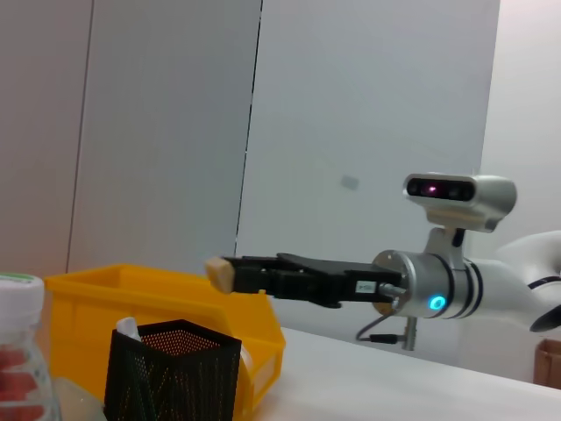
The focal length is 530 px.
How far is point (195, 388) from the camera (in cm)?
37.8
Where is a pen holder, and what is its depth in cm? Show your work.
Pixel: (173, 373)
Endpoints: (108, 370), (237, 370)
Span in pixels = 237 − 108 = 129 px
Physical span ≈ 9.6 cm
Depth = focal length × physical span ÷ span in pixels = 530 × 9.6 ÷ 129 = 39.4 cm
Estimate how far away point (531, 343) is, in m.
2.555
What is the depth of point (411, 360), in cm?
80.5
